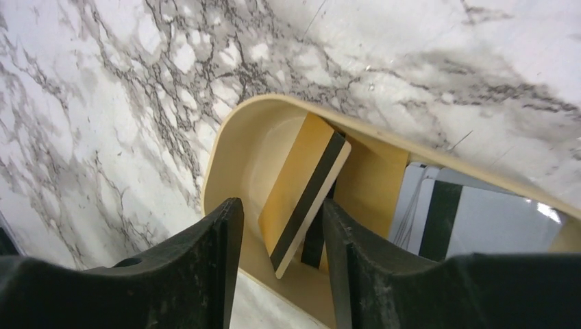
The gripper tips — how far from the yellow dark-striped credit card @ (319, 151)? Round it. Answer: ~0.03 m
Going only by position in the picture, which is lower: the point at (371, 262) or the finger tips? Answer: the point at (371, 262)
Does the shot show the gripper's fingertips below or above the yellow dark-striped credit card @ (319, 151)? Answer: below
